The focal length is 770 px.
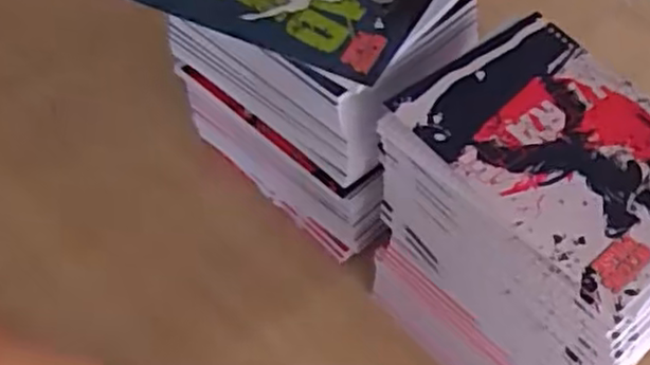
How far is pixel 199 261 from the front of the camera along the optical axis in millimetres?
723

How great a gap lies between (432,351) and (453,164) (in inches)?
8.79

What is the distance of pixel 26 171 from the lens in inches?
32.15

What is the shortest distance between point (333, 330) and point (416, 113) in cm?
25.2

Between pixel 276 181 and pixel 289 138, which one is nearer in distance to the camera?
pixel 289 138

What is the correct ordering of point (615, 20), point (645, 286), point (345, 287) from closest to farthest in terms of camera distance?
point (645, 286) → point (345, 287) → point (615, 20)

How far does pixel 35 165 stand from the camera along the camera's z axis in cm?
82.4

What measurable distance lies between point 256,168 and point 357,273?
0.450 feet

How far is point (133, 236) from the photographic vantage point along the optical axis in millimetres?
753

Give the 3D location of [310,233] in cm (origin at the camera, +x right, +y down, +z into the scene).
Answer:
(-1.2, 4.7, 71.7)

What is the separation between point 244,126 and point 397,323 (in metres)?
0.215

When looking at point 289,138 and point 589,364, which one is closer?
point 589,364

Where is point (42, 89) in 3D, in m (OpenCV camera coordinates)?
(-0.315, -0.105, 0.916)

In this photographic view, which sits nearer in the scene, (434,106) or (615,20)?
(434,106)

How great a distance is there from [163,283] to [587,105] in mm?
411

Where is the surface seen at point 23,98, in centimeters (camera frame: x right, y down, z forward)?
(-32.8, -9.2, 89.7)

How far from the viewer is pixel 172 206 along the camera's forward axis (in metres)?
0.775

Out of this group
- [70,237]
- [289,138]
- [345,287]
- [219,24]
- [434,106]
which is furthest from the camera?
[70,237]

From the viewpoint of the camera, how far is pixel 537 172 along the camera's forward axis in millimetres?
461

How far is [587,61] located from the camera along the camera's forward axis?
522mm

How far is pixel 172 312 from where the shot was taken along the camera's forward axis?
70.2 cm

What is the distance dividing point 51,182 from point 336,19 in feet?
1.301

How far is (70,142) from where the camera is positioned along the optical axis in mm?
850
